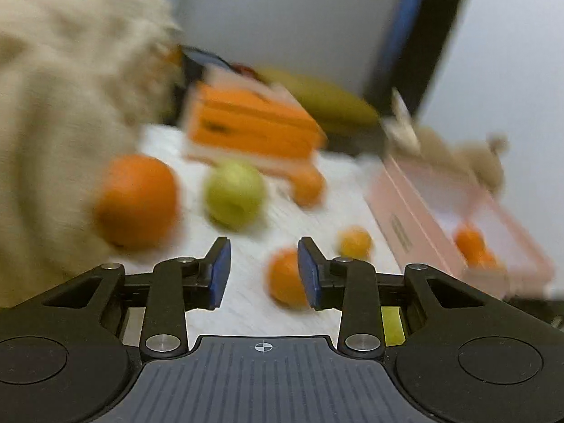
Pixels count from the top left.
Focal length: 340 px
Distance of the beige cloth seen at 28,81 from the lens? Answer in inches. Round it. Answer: 4 in
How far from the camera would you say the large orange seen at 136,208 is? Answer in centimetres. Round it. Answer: 22 cm
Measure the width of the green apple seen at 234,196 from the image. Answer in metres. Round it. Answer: 0.05 m
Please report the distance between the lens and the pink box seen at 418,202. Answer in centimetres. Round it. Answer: 32 cm
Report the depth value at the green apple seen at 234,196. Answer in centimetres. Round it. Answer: 28 cm
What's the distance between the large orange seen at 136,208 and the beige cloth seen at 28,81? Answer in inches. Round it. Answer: 5 in
